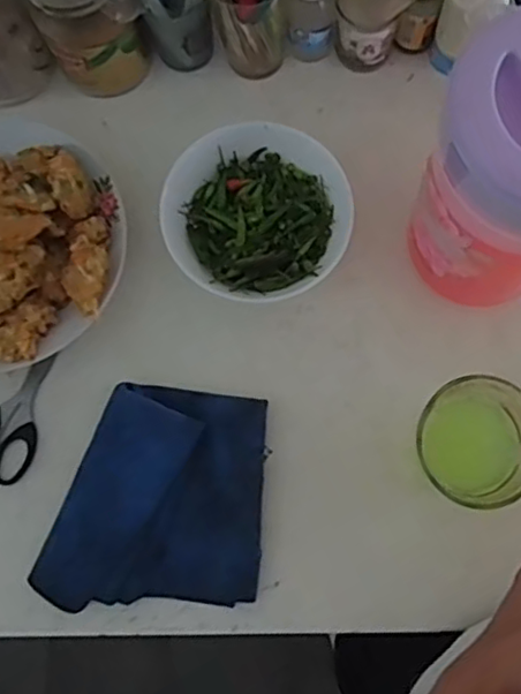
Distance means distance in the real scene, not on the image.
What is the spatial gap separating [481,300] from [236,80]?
0.954ft

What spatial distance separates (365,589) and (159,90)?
0.454 m

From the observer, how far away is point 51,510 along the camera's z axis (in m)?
0.539

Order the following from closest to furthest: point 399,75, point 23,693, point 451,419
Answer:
point 451,419 < point 399,75 < point 23,693

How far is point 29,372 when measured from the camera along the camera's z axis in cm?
56.7

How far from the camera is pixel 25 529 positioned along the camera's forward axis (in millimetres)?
539

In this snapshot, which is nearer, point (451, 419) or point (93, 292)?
point (451, 419)

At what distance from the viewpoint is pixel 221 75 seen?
0.623 m

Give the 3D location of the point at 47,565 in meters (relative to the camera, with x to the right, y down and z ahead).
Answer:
(-0.154, 0.159, 0.528)

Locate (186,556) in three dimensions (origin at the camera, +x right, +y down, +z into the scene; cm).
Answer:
(-5.4, 15.4, 52.3)

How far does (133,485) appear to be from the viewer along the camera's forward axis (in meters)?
0.530

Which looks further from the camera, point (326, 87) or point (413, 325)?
point (326, 87)

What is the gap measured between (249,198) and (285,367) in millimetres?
138

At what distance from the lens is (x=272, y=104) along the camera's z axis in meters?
0.602

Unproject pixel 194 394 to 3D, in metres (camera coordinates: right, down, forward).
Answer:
(-0.050, 0.037, 0.547)

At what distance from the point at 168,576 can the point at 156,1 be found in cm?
44.6

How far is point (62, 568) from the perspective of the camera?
1.731 feet

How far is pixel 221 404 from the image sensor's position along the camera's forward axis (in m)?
0.543

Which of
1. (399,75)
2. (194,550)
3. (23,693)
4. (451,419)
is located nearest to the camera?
(451,419)

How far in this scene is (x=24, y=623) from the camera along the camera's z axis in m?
0.524

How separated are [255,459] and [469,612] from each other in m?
0.192

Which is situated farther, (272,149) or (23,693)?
(23,693)

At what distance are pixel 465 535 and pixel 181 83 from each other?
0.450 metres
